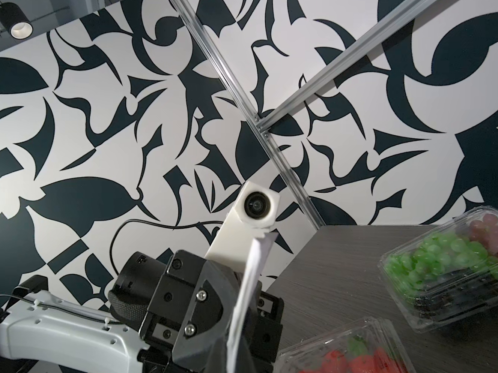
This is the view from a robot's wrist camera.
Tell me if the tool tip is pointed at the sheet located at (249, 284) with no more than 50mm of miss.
yes
